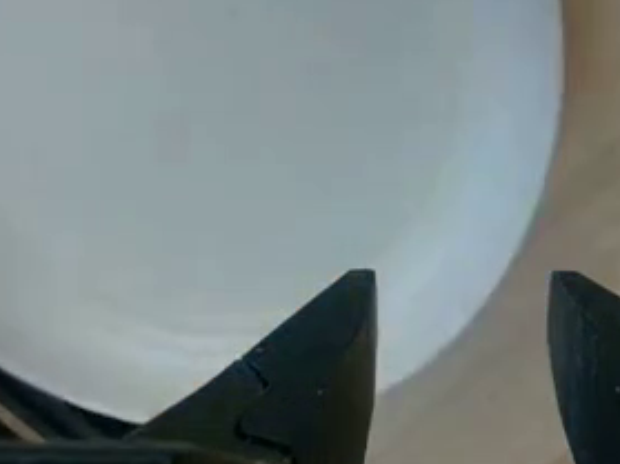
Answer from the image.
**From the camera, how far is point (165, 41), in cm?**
Around 19.2 centimeters.

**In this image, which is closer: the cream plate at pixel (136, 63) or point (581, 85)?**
Point (581, 85), it seems.

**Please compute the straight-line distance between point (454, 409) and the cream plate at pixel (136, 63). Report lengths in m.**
0.134 meters or so.

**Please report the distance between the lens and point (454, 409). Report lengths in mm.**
Estimated at 215 millimeters.

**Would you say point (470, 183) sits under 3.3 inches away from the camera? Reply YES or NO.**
NO

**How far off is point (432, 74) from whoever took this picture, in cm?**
Maybe 17.2 centimeters.

